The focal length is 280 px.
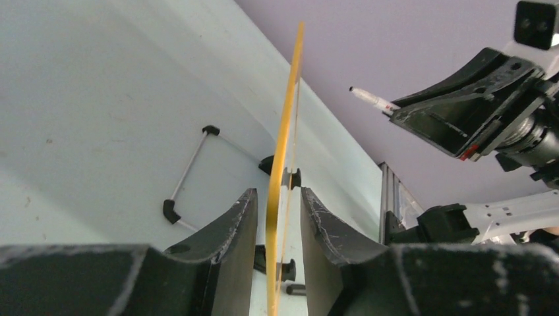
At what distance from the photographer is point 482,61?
0.28m

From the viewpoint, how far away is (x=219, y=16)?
24.03 inches

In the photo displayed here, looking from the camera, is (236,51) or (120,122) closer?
(120,122)

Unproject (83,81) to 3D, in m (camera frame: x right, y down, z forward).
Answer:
(-0.217, -0.084, 0.307)

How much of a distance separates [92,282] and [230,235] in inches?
2.10

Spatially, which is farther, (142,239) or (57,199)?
(142,239)

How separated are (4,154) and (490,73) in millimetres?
425

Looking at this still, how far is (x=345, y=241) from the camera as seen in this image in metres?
0.08

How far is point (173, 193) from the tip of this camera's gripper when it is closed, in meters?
0.20

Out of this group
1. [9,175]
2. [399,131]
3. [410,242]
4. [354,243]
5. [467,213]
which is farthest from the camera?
[399,131]

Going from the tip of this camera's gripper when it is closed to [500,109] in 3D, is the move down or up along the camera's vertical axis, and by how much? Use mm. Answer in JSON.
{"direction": "up", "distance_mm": 64}

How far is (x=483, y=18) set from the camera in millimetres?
606

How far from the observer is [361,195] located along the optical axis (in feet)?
2.08

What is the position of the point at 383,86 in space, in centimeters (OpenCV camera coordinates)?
(26.6, -18.7, 73.6)

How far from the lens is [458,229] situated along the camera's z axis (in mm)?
500

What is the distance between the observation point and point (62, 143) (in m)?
0.26

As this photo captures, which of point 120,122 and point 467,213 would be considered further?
point 467,213

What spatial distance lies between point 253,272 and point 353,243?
28.1 cm

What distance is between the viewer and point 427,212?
1.783 feet

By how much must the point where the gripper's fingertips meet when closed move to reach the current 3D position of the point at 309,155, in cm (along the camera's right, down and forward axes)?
(5.7, -2.6, 41.5)

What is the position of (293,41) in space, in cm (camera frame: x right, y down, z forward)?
(3.0, -31.2, 75.3)

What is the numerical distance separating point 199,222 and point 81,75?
0.680 ft

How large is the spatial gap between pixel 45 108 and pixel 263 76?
407mm

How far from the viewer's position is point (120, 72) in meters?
0.35

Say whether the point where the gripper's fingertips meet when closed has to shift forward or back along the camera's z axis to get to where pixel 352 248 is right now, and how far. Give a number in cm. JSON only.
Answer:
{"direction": "back", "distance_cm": 7.7}

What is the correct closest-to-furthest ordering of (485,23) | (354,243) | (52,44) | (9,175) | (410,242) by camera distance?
1. (354,243)
2. (9,175)
3. (52,44)
4. (410,242)
5. (485,23)

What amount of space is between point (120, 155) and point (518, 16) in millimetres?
413
